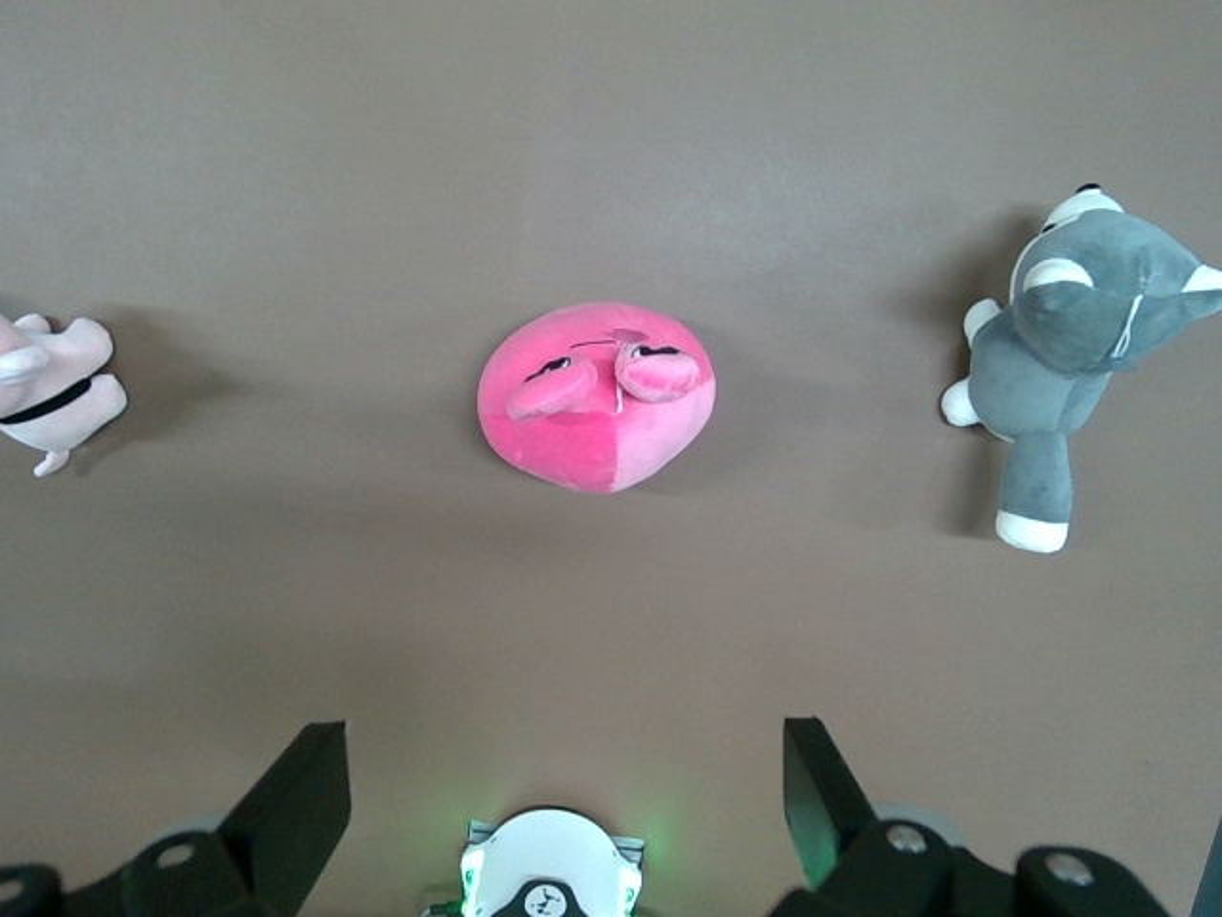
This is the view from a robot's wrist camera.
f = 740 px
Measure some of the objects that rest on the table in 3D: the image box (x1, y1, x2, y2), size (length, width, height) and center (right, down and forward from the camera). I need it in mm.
pink plush toy: [477, 302, 714, 493]; [173, 147, 172]; [-13, -52, 586] mm

